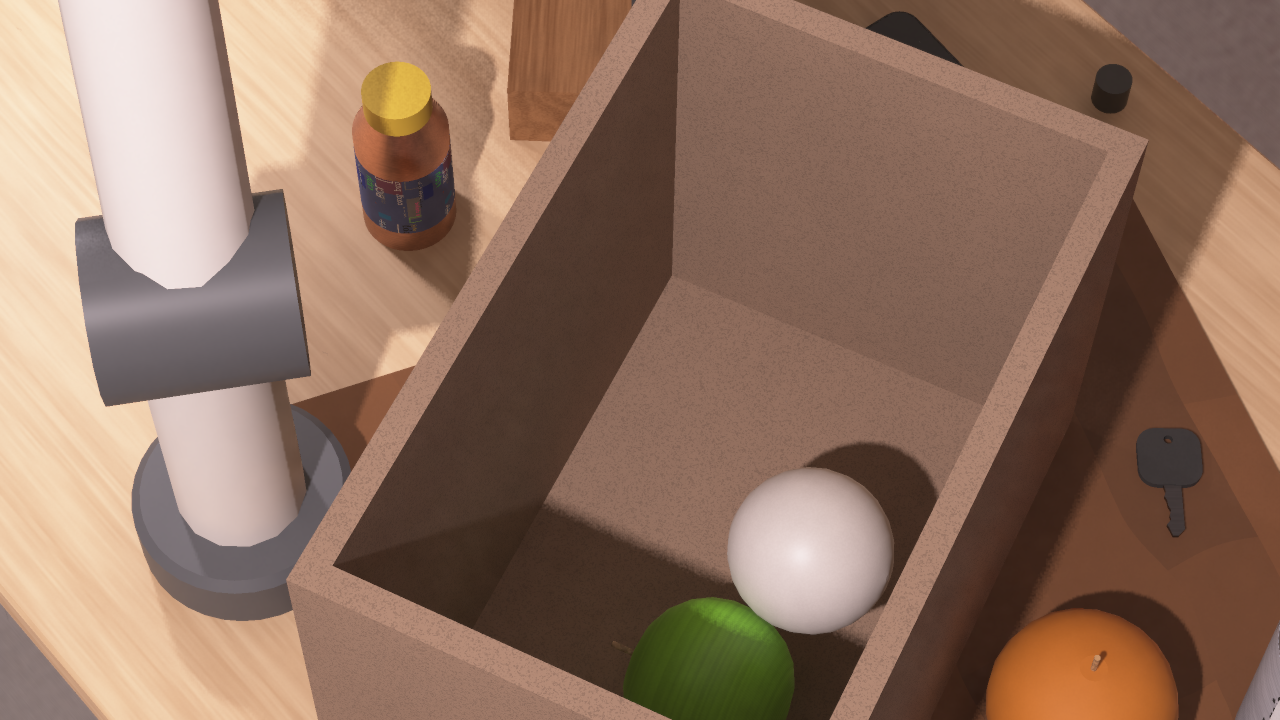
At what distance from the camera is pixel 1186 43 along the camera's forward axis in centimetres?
254.2

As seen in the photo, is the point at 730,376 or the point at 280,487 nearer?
the point at 280,487

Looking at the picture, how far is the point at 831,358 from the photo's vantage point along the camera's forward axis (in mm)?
1312

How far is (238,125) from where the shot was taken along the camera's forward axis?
1.06 m

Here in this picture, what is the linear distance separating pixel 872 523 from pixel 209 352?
272 mm

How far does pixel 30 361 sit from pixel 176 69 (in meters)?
0.33

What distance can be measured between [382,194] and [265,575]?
187 mm

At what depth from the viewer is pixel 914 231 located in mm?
1212

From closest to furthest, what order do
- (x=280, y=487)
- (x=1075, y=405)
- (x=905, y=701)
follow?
(x=905, y=701) < (x=280, y=487) < (x=1075, y=405)

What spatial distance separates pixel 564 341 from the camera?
1198mm

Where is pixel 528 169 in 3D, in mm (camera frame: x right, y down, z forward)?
(-51, -88, 1367)

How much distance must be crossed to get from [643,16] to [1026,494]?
26.4 cm

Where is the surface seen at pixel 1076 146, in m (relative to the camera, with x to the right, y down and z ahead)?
(0.163, -0.080, 1.113)

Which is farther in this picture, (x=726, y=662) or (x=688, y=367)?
(x=688, y=367)

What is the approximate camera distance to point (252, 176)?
136.4 centimetres

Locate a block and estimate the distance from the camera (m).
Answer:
(555, 59), 1.349 m

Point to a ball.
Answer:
(810, 550)

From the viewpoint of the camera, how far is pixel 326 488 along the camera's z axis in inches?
48.93

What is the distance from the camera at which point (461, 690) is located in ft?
3.37
